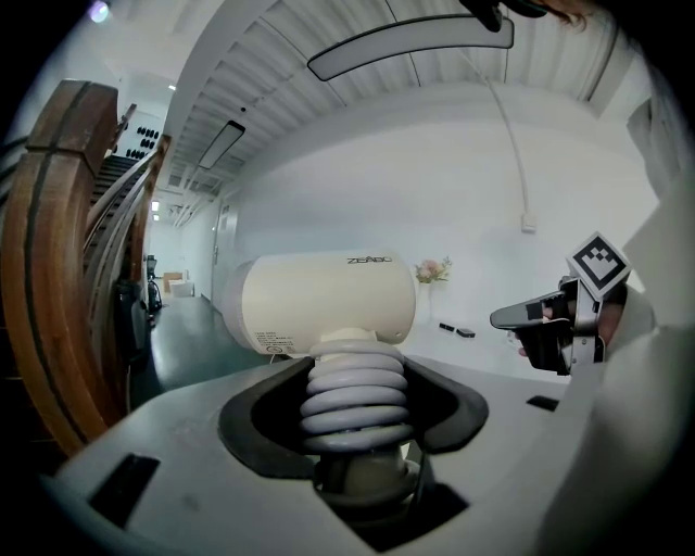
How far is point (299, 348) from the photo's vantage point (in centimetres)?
9.1

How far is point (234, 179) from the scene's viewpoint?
2.18 metres

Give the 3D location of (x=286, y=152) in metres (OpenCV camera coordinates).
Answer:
(-0.723, -1.397, 1.499)

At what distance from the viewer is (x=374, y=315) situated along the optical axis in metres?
0.09

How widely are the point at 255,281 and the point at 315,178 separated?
1479mm

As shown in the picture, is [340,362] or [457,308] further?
[457,308]

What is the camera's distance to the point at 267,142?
1.67 m

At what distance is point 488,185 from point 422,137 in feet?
1.73

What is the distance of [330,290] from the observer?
0.09m

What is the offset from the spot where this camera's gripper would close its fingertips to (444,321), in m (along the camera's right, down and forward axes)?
(0.504, 0.190, 0.700)

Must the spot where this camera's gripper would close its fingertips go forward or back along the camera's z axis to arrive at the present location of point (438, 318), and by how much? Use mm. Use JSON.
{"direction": "forward", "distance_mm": 717}

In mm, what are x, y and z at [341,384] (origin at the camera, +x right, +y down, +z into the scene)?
(-4, 46, 62)

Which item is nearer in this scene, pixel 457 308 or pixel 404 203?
pixel 457 308

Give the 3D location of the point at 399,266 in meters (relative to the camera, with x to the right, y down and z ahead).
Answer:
(0.028, -0.006, 0.095)

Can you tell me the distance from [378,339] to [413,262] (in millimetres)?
884

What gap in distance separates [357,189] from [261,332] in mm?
1188

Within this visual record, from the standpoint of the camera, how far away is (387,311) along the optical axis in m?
0.09

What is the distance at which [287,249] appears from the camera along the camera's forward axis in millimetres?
1416

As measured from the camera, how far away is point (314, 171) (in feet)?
4.20

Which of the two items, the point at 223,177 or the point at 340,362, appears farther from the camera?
the point at 223,177

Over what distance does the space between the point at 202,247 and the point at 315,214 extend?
3554 millimetres

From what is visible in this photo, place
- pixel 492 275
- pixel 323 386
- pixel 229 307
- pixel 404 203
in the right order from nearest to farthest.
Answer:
pixel 323 386, pixel 229 307, pixel 492 275, pixel 404 203

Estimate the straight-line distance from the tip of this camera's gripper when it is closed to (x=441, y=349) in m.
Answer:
0.54

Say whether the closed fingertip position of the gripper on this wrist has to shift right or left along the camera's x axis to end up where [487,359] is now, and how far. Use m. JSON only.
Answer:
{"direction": "right", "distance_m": 0.454}

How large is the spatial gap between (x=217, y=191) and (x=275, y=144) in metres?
2.04

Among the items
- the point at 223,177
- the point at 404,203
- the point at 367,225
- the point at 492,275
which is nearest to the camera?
the point at 492,275

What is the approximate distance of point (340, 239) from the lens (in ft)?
3.74
